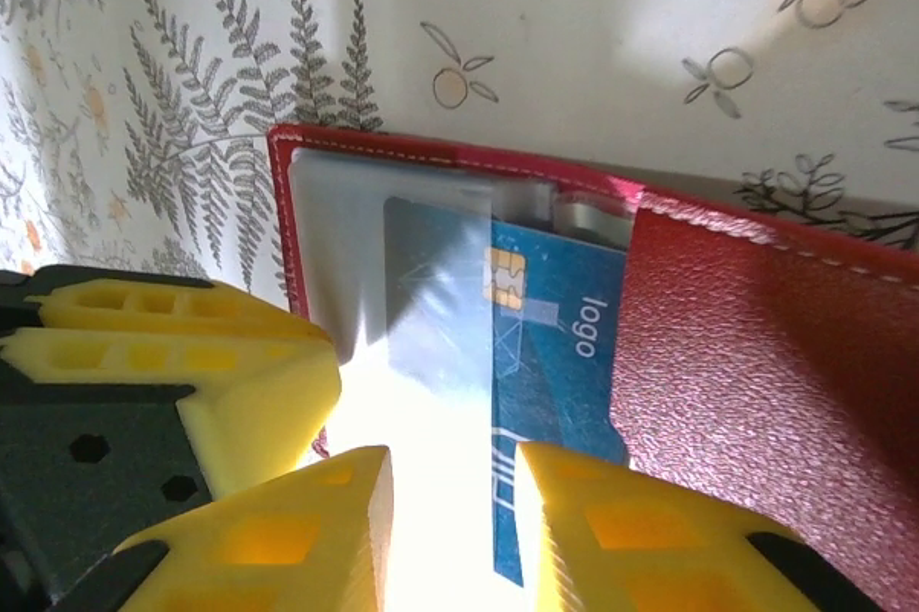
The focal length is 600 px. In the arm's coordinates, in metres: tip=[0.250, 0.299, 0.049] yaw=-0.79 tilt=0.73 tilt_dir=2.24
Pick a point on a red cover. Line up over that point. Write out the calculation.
Red cover: at (773, 379)
Spot straight below the gripper: (551, 392)
Offset right in the picture ≈ 0.035 m
Offset up in the picture ≈ 0.016 m
Picture right, in the arm's axes = (cos(yaw), sin(yaw)) = (cos(-0.79), sin(-0.79)) = (0.704, -0.710)
Picture up, in the arm's axes = (-sin(yaw), cos(yaw)) = (0.710, 0.704)
Move = offset right * picture right + offset up * picture up = 0.035 * (0.704, -0.710) + 0.016 * (0.710, 0.704) = (0.036, -0.014) m
Target = tip + move = (0.250, 0.299) + (0.036, -0.014) = (0.286, 0.285) m
Length of the move = sqrt(0.036^2 + (-0.014)^2) = 0.039 m
Lined up to begin with (within 0.02 m)? 0.039 >= 0.02, so no
